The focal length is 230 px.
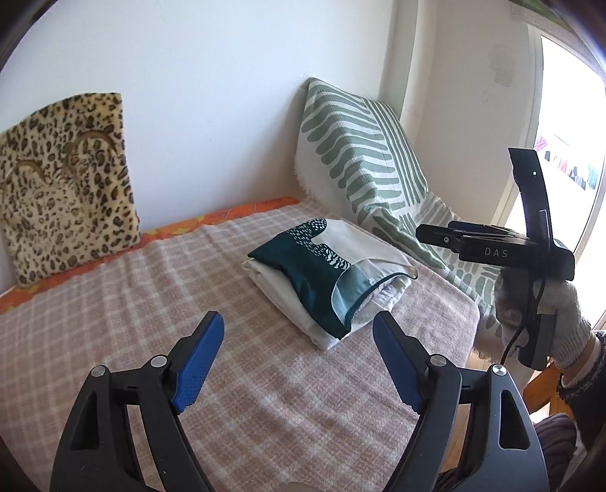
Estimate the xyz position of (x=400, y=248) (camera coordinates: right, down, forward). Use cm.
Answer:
(27.1, -0.6, 57.6)

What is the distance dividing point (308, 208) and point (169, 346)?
0.521 meters

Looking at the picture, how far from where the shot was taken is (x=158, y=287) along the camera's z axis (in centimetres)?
32.8

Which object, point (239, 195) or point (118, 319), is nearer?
point (118, 319)

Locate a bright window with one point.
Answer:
(568, 151)

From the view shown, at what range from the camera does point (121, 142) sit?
0.326 metres

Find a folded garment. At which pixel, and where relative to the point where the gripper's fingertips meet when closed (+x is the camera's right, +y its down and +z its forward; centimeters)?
(326, 265), offset (4.4, -1.2, 23.5)

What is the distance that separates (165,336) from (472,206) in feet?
4.925

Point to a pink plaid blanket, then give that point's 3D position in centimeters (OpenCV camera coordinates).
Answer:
[152,303], at (-22.3, 8.0, 29.8)

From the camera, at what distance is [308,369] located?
0.841 feet

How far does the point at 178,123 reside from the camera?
44.6 cm

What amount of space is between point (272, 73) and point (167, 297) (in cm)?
64.3

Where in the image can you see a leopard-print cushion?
(64, 182)

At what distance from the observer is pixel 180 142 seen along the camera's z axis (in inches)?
18.79

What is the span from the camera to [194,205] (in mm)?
597

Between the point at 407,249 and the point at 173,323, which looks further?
the point at 407,249

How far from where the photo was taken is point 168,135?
446 mm

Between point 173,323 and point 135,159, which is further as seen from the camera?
point 135,159

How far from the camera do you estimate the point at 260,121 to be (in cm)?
60.3

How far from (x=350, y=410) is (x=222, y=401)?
144 millimetres

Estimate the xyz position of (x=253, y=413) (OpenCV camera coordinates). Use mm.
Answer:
(-48, 173, 200)
